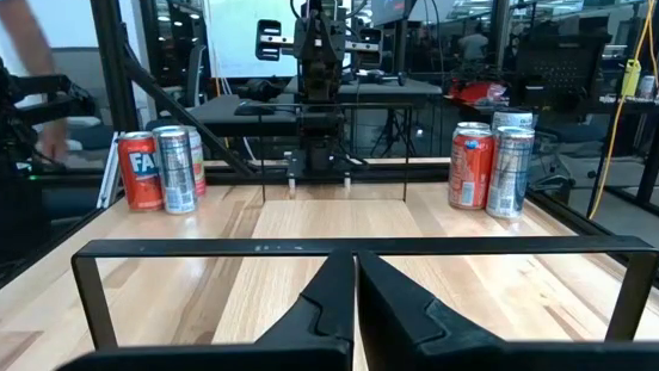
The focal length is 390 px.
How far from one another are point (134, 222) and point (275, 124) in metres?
0.63

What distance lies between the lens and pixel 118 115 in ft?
2.32

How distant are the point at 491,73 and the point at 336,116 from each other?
244.1 centimetres

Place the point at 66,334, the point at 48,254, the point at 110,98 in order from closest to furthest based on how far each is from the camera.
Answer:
the point at 66,334 < the point at 48,254 < the point at 110,98

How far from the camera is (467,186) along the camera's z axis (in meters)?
0.62

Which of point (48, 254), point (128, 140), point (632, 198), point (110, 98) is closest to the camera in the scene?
point (48, 254)

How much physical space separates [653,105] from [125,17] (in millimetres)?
3940

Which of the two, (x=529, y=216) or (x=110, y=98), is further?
(x=110, y=98)

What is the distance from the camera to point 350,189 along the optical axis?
73.8 centimetres

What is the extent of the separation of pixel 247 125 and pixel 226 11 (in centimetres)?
245.5

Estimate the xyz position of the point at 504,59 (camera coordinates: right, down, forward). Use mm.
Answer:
(1514, -1095, 3370)

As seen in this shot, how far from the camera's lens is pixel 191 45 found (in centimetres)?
349.7

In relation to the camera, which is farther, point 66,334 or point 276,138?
point 276,138

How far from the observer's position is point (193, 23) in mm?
3371

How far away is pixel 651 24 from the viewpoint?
2.75 metres

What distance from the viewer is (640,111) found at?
245.7 centimetres

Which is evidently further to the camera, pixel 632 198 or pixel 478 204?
pixel 632 198

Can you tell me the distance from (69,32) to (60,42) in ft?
0.37

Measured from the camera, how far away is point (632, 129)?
11.641ft

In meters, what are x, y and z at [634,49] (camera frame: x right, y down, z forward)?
(2.047, -0.914, 2.611)

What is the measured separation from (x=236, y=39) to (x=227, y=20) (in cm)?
16.2

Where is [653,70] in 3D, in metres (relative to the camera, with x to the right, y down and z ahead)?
(2.231, -0.789, 2.675)

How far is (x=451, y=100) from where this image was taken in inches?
111.27
